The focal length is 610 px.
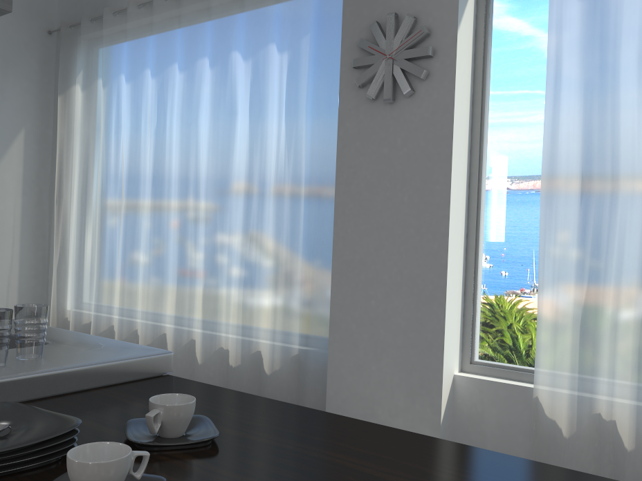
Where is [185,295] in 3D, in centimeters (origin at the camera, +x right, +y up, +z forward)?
(-102, -41, 459)

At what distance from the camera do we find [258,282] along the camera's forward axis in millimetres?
4210

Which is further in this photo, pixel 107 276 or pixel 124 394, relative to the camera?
pixel 107 276

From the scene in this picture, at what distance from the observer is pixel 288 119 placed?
13.2 feet

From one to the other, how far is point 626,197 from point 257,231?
2.28m

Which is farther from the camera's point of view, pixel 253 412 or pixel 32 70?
pixel 32 70

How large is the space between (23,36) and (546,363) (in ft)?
17.0

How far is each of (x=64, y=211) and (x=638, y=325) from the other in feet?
15.4

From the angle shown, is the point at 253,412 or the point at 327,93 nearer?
the point at 253,412

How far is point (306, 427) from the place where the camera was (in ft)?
3.72

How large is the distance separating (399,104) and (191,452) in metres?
2.84

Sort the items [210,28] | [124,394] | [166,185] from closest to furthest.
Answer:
[124,394] → [210,28] → [166,185]

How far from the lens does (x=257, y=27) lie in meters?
4.23

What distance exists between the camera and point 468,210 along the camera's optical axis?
11.5 feet

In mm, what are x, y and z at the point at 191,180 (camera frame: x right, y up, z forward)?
(-967, 448, 4589)

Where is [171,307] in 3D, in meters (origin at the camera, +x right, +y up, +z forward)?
(-1.13, -0.51, 4.62)

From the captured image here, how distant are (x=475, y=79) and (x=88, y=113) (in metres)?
3.43

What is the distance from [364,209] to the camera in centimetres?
362

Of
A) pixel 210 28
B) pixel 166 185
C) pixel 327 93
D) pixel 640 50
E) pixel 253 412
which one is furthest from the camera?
pixel 166 185

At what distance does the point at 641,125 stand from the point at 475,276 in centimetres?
115

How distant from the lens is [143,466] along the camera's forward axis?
80cm

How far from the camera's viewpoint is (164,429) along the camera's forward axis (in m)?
1.01

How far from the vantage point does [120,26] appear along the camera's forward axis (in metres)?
5.16
